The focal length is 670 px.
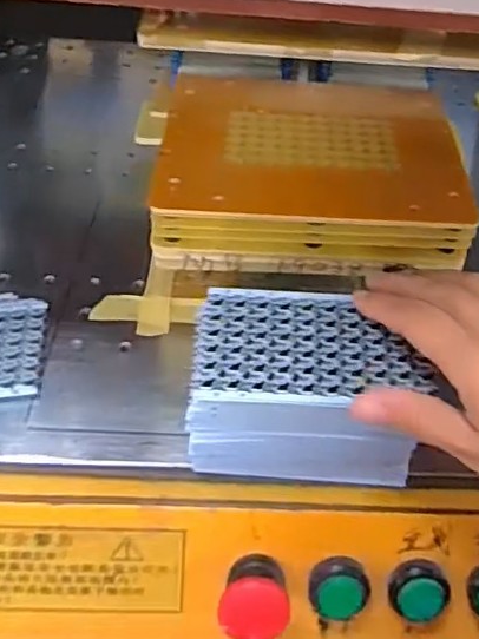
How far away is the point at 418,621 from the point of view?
389mm

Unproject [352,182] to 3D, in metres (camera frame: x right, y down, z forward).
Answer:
(0.073, -0.090, 0.417)

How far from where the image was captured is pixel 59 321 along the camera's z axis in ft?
1.450

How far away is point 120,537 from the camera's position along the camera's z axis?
382mm

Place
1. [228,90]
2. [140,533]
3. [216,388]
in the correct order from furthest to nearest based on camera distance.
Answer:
[228,90]
[140,533]
[216,388]

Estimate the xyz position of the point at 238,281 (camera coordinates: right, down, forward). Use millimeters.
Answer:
(1, -30, 469)

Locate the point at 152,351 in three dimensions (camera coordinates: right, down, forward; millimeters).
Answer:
(-52, 16, 433)

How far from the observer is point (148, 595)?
1.295ft

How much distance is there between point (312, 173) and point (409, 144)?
0.074 meters

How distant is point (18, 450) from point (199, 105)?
239 mm

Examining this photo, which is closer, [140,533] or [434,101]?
[140,533]

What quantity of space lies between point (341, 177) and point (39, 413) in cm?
22.6

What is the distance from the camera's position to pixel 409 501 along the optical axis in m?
0.379

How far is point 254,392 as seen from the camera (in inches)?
12.73

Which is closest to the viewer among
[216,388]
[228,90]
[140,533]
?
[216,388]

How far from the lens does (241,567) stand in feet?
1.263

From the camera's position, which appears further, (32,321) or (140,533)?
(32,321)

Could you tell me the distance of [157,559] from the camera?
38.6 centimetres

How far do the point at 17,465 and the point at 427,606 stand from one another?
23.2cm

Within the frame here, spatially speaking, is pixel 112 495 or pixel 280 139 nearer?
pixel 112 495

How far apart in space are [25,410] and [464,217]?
0.922ft

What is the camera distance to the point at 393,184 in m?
0.414

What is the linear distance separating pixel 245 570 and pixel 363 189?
0.227m
